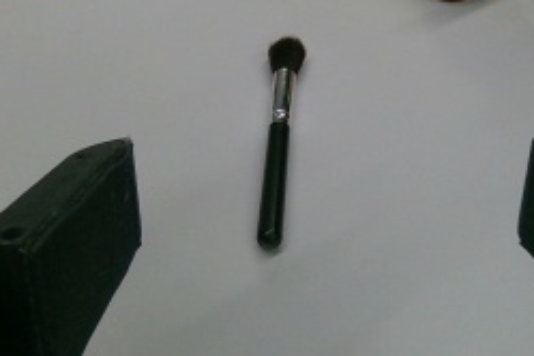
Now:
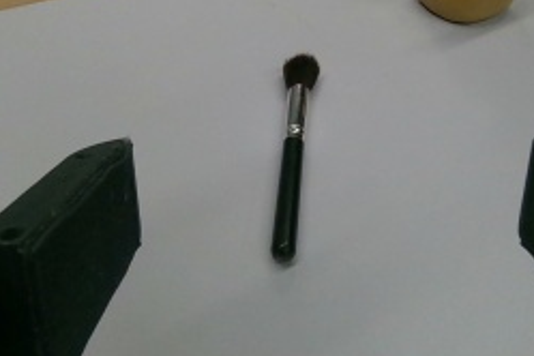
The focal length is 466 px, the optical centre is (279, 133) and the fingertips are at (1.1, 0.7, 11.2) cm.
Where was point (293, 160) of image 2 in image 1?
[279, 145]
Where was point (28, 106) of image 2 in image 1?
[13, 100]
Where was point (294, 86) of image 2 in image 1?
[280, 70]
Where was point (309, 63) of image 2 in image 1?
[295, 46]
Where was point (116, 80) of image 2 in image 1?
[102, 71]
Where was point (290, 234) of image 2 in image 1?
[276, 221]
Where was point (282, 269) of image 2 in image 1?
[268, 256]
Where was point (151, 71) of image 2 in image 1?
[136, 61]
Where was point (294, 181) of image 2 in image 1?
[280, 167]
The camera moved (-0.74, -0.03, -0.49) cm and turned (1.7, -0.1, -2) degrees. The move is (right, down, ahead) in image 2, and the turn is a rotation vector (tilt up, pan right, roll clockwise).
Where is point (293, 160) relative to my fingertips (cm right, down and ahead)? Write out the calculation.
In image 1: (279, 145)
Lens distortion: small
With the camera's turn undone = (279, 145) rotated by (-1.7, 0.1, 2) degrees = (279, 159)
Parallax in x = 279 - 293 = -14 px
Pixels from centre = 279 - 279 = 0 px
Depth = (focal length × move right - pixels from centre × move ahead) / parallax = (466 × (-0.74) - 0 × (-0.49)) / (-14) = (-344.84 - 0) / (-14) = -344.84 / (-14) = 24.6 cm
Right of the camera = (x - centre x) × depth / focal length = (293 - 279) × 24.6 / 466 = 0.7 cm
Down from the camera = (y - centre y) × depth / focal length = (160 - 133) × 24.6 / 466 = 1.4 cm
Offset = (right, down, depth) - fingertips = (0.7, 1.4, 24.6) - (1.1, 0.7, 11.2) = (-0.4, 0.7, 13.4) cm
Between the fingers? no
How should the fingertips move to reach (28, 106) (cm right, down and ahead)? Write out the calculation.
In image 1: (13, 100)
Lens distortion: small, but the parallax is too slight for a reliable depth
Depth by eye ≈ 28.7 cm
Right of the camera = (x - centre x) × depth / focal length = (28 - 279) × 28.7 / 466 = -15.5 cm
Down from the camera = (y - centre y) × depth / focal length = (106 - 133) × 28.7 / 466 = -1.7 cm
Offset = (right, down, depth) - fingertips = (-15.5, -1.7, 28.7) - (1.1, 0.7, 11.2) = (-16.6, -2.4, 17.5) cm
Between the fingers? no
